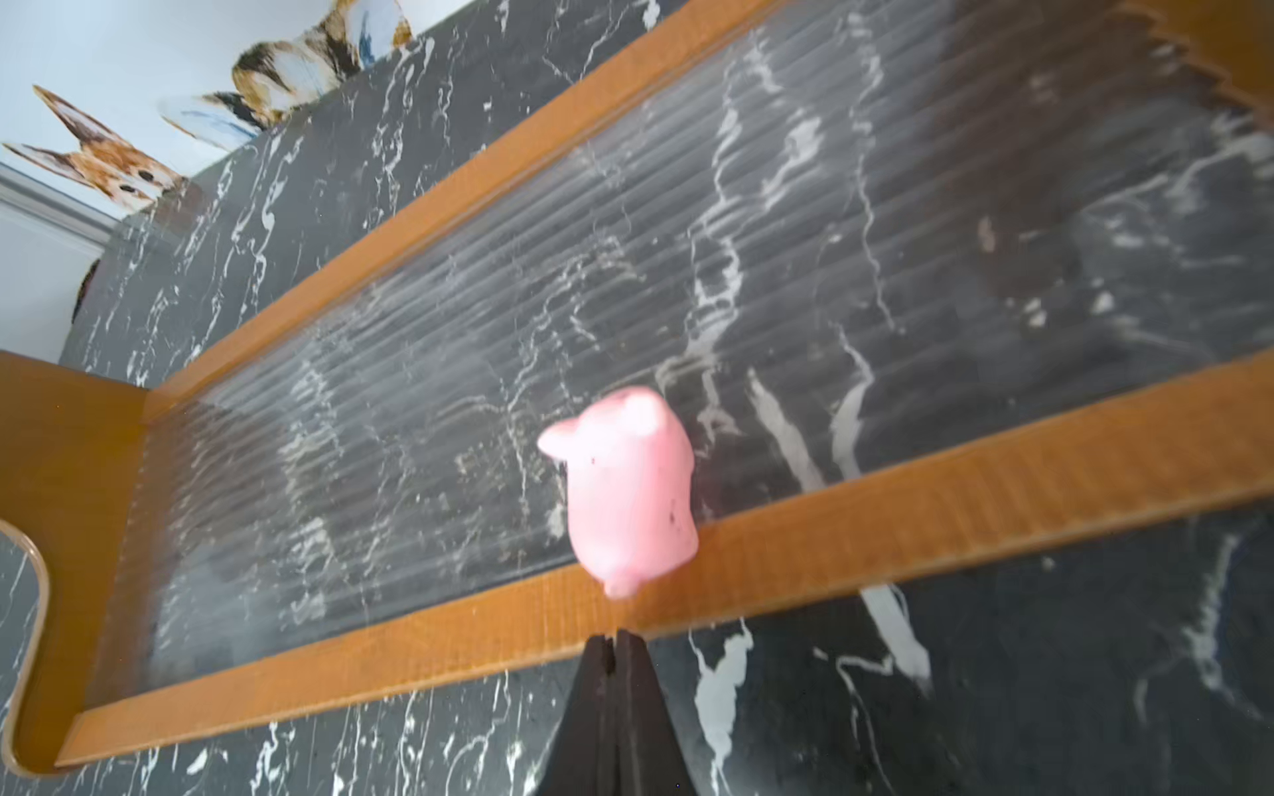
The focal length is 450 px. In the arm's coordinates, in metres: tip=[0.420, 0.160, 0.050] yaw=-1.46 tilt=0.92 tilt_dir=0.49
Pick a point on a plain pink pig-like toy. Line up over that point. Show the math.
Plain pink pig-like toy: at (632, 489)
Going straight down, the gripper lands at: (677, 641)
Error right in the image ≈ 0.007 m, after correcting for the viewing angle (in raw pixels, the point is left of the landing spot)
Error up in the image ≈ 0.031 m
Image right, in the arm's axes = (cos(yaw), sin(yaw)) = (cos(-1.46), sin(-1.46)) = (0.111, -0.994)
Image up, in the arm's axes = (-sin(yaw), cos(yaw)) = (0.994, 0.111)
Move = error right * image right + error up * image up = 0.007 * (0.111, -0.994) + 0.031 * (0.994, 0.111) = (0.032, -0.004) m
Target = tip + move = (0.420, 0.160) + (0.032, -0.004) = (0.452, 0.156) m
Length of the move = sqrt(0.032^2 + (-0.004)^2) = 0.032 m
Lined up before the move (within 0.02 m)? 0.032 >= 0.02, so no
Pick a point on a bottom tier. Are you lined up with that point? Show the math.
Bottom tier: at (897, 525)
Going straight down, the gripper lands at: (677, 641)
Error right in the image ≈ 0.056 m
Error up in the image ≈ 0.025 m
Image right, in the arm's axes = (cos(yaw), sin(yaw)) = (cos(-1.46), sin(-1.46)) = (0.111, -0.994)
Image up, in the arm's axes = (-sin(yaw), cos(yaw)) = (0.994, 0.111)
Move = error right * image right + error up * image up = 0.056 * (0.111, -0.994) + 0.025 * (0.994, 0.111) = (0.031, -0.053) m
Target = tip + move = (0.420, 0.160) + (0.031, -0.053) = (0.451, 0.107) m
Length of the move = sqrt(0.031^2 + (-0.053)^2) = 0.061 m
Lined up (within 0.02 m)? 0.061 >= 0.02, so no
